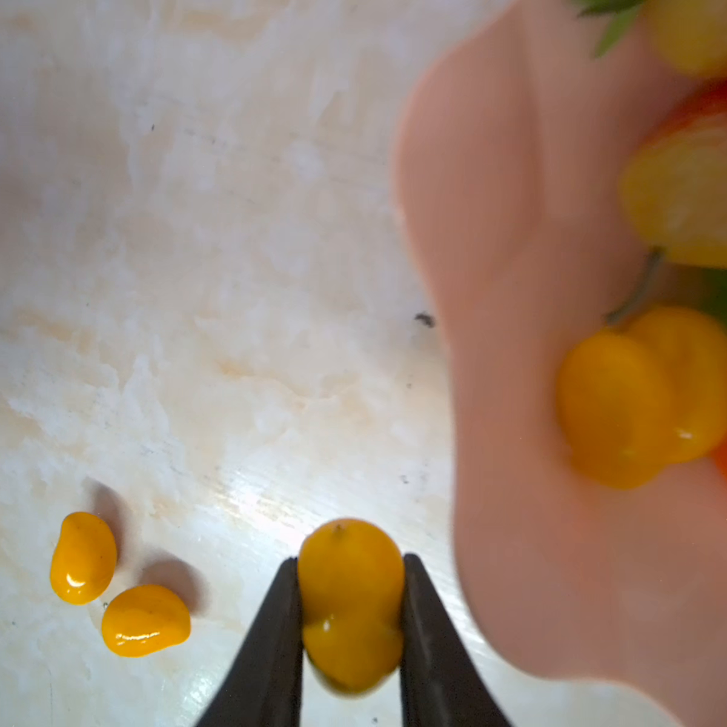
Is the yellow-orange tomato at pixel (x=82, y=558) too wide for fingers limited to a 0.5 inches opening? True or false?
=> True.
For the small yellow tomato at pixel (x=688, y=339) to end up at the yellow-orange tomato at pixel (x=82, y=558), does it shift right or left?
=> Left.
To bring the yellow-orange tomato at pixel (x=82, y=558) over to the small yellow tomato at pixel (x=688, y=339), does the robot need to move it down or up in the image?
=> Up.
